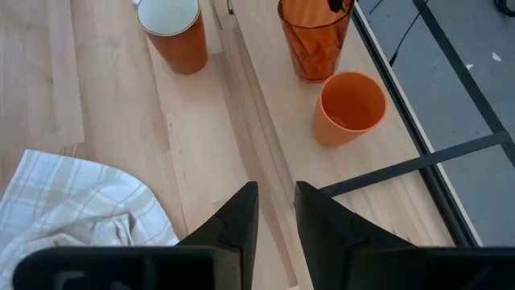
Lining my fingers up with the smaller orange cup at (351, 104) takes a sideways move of 12.1 cm right.
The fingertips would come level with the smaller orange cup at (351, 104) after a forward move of 26.4 cm.
